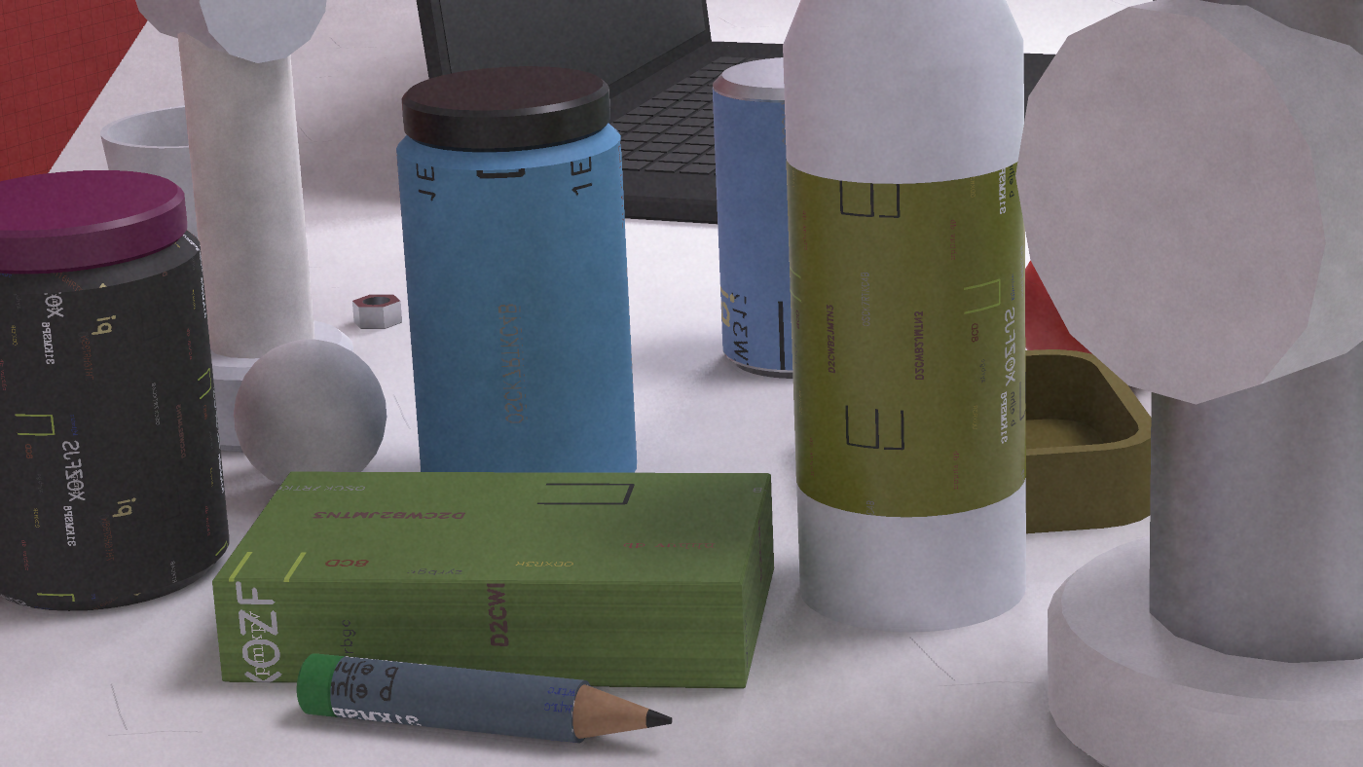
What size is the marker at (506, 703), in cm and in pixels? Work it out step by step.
Real size ≈ 11.8 cm
Edge pixels: (297, 683), (672, 720)
Size in pixels = √((672 − 297)² + (720 − 683)²) = 377 px
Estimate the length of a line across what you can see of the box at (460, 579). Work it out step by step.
Real size ≈ 18.1 cm
Edge pixels: (214, 578), (770, 581)
Size in pixels = √((770 − 214)² + (581 − 578)²) = 556 px
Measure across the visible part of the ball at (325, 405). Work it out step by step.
Real size ≈ 5.5 cm
Edge pixels: (234, 420), (383, 397)
Size in pixels = √((383 − 234)² + (420 − 397)²) = 151 px
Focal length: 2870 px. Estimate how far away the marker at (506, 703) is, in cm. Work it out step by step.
Depth = focal length × real size / size in pixels = 2870 × 11.8 / 377 = 89.8 cm
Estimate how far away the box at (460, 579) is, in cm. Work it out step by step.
Depth = focal length × real size / size in pixels = 2870 × 18.1 / 556 = 93.4 cm
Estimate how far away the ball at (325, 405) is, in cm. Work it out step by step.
Depth = focal length × real size / size in pixels = 2870 × 5.5 / 151 = 104.5 cm
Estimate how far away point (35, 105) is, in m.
4.293
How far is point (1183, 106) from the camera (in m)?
0.758
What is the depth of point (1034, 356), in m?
1.101
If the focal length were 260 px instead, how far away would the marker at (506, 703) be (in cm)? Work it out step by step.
Depth = focal length × real size / size in pixels = 260 × 11.8 / 377 = 8.1 cm
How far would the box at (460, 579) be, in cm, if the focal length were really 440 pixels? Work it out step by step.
Depth = focal length × real size / size in pixels = 440 × 18.1 / 556 = 14.3 cm
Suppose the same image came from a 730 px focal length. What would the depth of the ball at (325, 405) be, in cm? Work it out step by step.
Depth = focal length × real size / size in pixels = 730 × 5.5 / 151 = 26.6 cm
